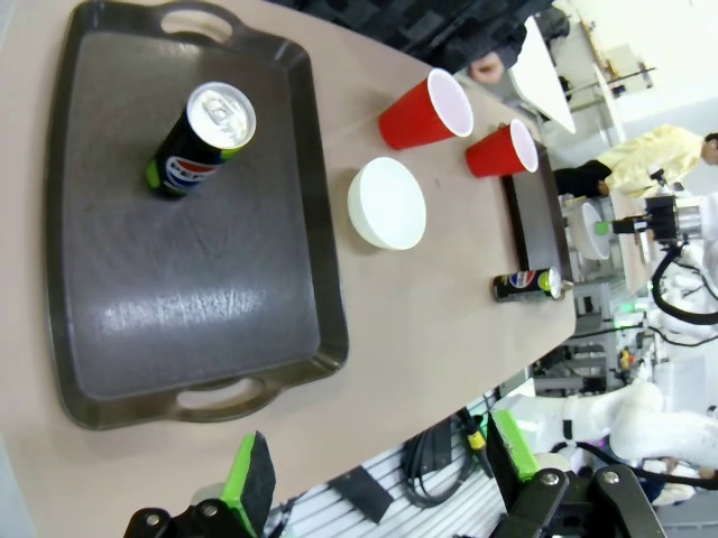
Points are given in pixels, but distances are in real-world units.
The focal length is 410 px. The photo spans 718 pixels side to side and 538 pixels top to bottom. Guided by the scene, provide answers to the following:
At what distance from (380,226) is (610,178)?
1.85 meters

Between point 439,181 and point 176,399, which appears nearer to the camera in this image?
point 176,399

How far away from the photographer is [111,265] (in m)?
0.30

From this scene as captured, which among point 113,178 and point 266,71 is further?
point 266,71

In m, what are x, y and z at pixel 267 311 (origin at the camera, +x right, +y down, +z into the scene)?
(-0.083, 0.033, 0.402)

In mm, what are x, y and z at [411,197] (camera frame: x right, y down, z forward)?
(78, -103, 513)

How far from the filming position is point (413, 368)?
53.0 centimetres

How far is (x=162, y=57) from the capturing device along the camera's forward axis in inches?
13.32

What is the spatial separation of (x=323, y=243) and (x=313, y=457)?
0.24 m

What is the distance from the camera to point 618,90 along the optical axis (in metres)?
2.42

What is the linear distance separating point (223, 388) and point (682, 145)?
7.394 ft

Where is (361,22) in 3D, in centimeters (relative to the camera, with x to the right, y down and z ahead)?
(1.8, -40.4, 55.8)

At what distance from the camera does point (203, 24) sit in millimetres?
364

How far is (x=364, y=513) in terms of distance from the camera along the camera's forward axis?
610mm

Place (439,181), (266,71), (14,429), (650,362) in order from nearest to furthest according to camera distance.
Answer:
(14,429), (266,71), (439,181), (650,362)

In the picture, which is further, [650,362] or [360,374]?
[650,362]

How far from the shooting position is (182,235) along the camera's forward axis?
1.137ft

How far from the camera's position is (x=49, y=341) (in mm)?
251

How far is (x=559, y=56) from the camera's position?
2643 mm

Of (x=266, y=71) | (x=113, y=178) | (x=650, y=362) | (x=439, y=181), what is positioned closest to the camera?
(x=113, y=178)

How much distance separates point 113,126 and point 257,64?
19.0 centimetres

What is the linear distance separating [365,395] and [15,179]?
0.43m

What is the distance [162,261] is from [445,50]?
0.58 m
